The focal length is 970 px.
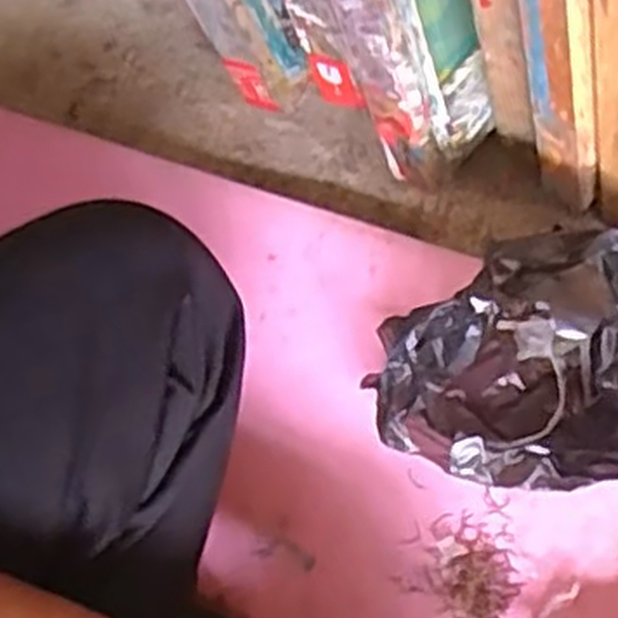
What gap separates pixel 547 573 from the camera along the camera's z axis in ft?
1.927

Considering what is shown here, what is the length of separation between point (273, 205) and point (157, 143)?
0.337 ft

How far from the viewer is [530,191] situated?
67.9 centimetres

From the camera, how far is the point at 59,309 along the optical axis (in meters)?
0.479

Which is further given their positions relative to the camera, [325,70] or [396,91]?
[325,70]

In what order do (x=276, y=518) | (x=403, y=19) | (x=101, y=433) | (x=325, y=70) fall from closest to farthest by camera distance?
(x=101, y=433) → (x=403, y=19) → (x=276, y=518) → (x=325, y=70)

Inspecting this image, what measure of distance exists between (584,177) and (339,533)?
11.19 inches

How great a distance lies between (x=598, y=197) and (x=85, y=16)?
0.412 metres

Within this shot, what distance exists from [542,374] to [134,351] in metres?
0.273

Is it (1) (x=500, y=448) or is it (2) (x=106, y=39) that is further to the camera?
(2) (x=106, y=39)

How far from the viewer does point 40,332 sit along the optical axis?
1.550 feet

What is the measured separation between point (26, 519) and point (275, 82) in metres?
0.358

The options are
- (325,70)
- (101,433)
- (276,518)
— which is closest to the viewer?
(101,433)

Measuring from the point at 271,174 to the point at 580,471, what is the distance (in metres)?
0.295

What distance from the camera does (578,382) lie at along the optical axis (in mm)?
612

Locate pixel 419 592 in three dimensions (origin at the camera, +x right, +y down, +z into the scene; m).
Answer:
(0.066, 0.168, 0.586)

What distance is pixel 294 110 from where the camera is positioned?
70.4 centimetres

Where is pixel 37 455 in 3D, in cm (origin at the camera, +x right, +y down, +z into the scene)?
(-12.5, 6.7, 45.4)

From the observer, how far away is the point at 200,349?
0.491 meters

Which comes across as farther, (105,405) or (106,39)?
(106,39)

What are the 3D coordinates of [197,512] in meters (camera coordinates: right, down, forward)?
(-0.057, 0.103, 0.502)

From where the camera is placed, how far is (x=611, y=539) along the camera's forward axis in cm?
59.3

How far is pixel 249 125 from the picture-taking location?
711 millimetres
